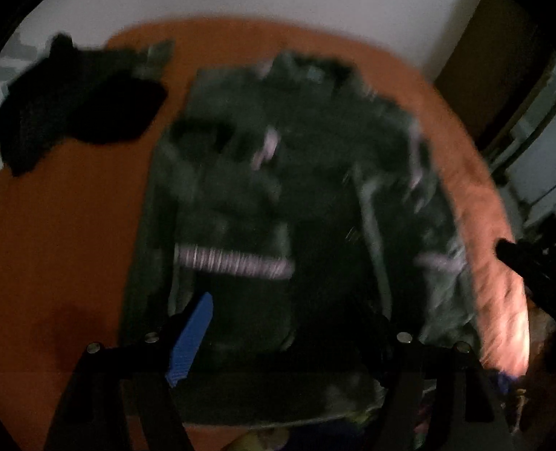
Operator: Can you tell how far the surface at (378, 187) is from the camera?
A. 0.280 meters
B. 0.488 meters
C. 0.852 meters
D. 1.486 meters
Robot: A
Operator: Can you tell how far the surface at (186, 173) is from the camera?
A. 0.233 meters
B. 0.497 meters
Robot: A
Operator: Can you tell how far the surface at (249, 350) is from the camera?
A. 0.334 meters
B. 0.170 meters
Robot: B
Operator: Can you tell how far the surface at (417, 264) is from the camera?
A. 0.244 meters
B. 0.126 meters
Robot: A
